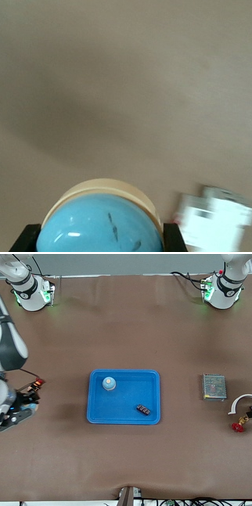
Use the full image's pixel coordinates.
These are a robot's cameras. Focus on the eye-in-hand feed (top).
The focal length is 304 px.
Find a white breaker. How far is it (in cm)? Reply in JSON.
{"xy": [214, 223], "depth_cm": 32.7}
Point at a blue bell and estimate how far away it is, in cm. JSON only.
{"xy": [101, 246], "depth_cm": 12.1}
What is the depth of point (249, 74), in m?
0.33
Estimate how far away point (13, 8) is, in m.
0.33
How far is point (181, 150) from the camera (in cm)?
35.1
